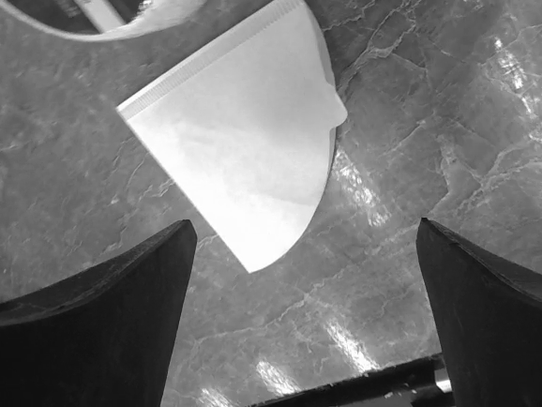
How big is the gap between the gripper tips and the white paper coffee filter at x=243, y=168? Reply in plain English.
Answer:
The fingertips are 73 mm from the white paper coffee filter at x=243, y=168.
